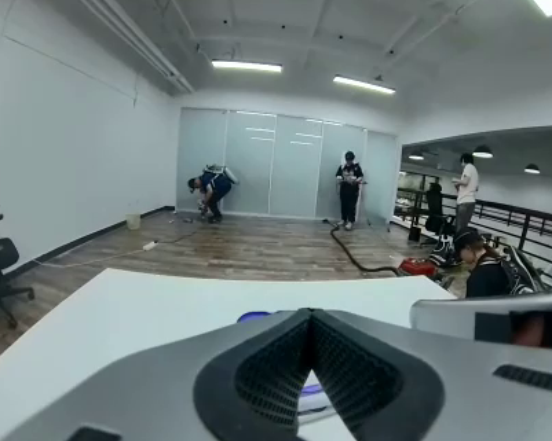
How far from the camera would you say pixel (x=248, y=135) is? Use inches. Around 170 in.
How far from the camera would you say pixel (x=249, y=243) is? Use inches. Around 113 in.
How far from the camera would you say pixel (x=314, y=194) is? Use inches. Around 180 in.
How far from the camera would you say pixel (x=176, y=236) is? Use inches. Around 113 in.
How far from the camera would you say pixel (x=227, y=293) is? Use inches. Around 17 in.
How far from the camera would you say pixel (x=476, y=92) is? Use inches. Around 81 in.
